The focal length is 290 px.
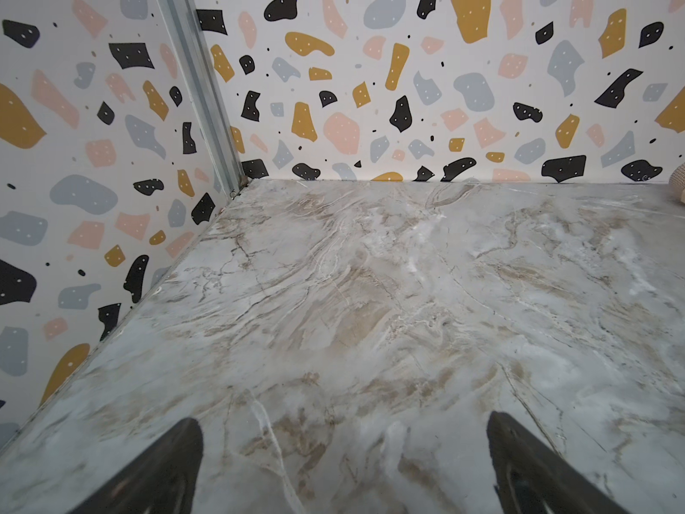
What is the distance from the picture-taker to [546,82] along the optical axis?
382mm

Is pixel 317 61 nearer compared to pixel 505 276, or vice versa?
pixel 505 276

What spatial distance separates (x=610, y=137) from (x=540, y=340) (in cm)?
35.8

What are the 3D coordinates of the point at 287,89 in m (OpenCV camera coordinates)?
(-0.082, -0.232, 0.441)

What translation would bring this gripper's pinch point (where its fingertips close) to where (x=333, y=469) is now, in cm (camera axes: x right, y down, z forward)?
(-0.5, 6.2, 7.3)

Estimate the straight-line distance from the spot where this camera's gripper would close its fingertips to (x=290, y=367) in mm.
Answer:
136

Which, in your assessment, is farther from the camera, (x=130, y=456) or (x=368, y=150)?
(x=368, y=150)

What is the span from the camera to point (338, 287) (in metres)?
0.28

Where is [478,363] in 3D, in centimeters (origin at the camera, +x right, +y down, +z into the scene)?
(10.1, 7.4, 20.7)

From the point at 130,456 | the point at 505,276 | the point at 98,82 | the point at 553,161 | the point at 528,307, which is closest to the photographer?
the point at 130,456

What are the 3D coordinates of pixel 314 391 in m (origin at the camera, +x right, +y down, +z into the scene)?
(-0.020, 0.090, 0.202)

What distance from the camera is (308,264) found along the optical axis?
1.022ft

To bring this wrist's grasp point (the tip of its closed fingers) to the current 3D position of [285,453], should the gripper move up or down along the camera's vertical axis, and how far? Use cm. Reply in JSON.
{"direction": "down", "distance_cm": 5.9}

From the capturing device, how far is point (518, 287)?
0.26 m

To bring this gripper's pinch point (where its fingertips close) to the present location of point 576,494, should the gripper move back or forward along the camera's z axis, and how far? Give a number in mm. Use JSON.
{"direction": "back", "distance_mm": 34}

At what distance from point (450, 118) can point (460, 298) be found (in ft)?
0.93

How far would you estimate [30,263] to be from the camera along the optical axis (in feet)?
0.84

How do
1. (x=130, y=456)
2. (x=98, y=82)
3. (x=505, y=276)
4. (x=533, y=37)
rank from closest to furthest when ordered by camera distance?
(x=130, y=456) → (x=505, y=276) → (x=98, y=82) → (x=533, y=37)

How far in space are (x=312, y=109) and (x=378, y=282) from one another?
0.30m

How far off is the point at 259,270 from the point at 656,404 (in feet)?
1.08

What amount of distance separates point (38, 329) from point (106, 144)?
0.19m

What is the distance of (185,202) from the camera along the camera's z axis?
0.43 metres

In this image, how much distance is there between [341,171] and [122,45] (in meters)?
0.31

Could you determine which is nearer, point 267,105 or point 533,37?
point 533,37

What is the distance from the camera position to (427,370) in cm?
20.7

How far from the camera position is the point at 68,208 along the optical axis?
28.6cm

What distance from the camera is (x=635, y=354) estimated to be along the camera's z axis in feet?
0.67
